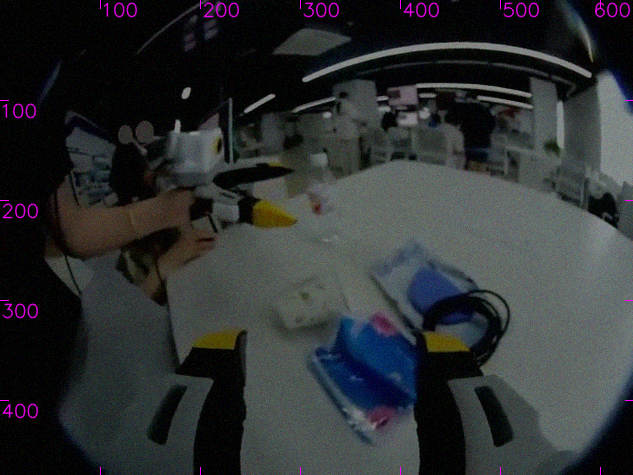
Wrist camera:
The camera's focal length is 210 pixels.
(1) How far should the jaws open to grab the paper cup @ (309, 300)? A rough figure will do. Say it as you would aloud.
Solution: fifty-five millimetres
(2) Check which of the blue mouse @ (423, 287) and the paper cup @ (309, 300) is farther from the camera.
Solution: the blue mouse
